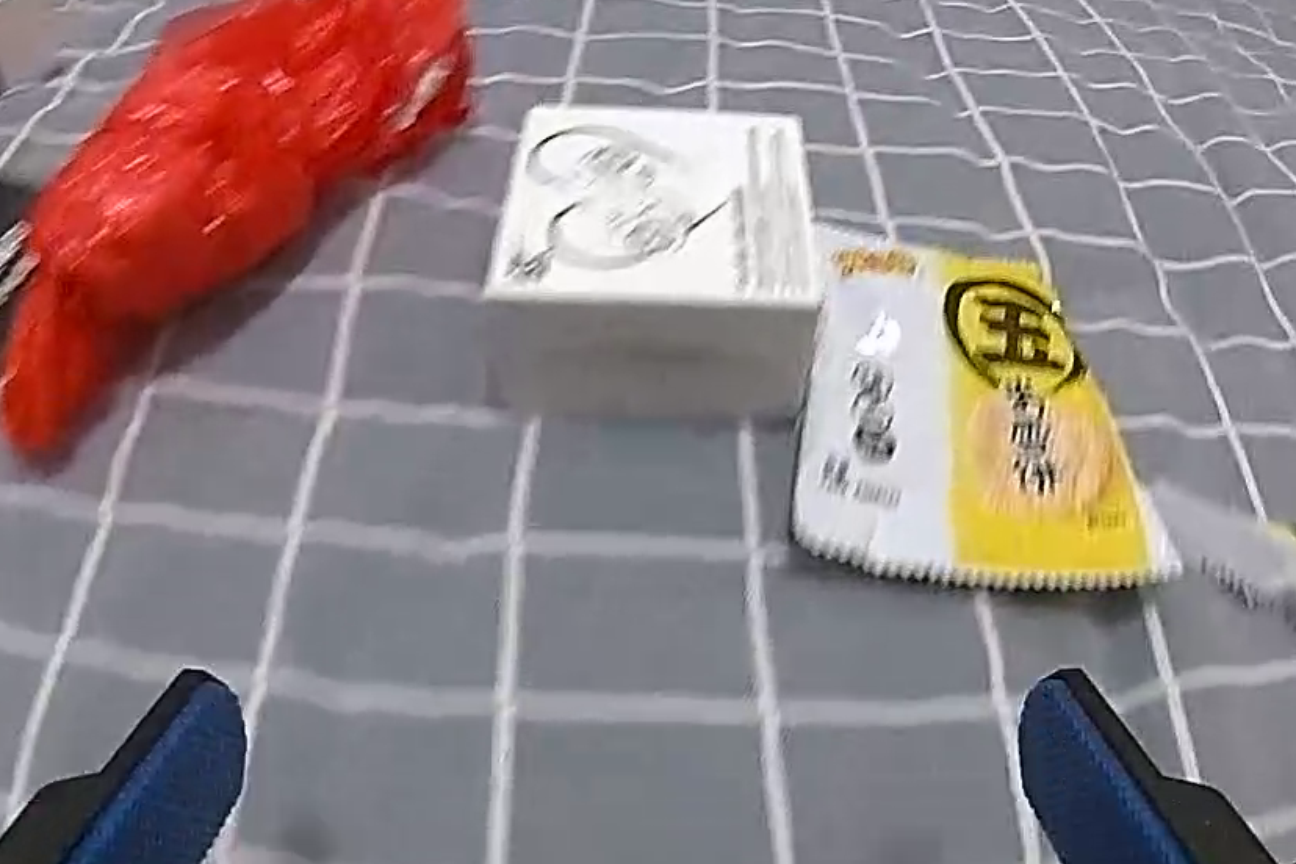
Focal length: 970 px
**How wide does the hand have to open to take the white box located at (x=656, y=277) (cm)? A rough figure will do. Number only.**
7

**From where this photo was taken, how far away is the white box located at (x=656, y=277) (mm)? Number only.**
199

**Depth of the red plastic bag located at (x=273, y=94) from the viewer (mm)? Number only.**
220

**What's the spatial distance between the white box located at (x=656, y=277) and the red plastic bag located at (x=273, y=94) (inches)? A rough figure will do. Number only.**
4

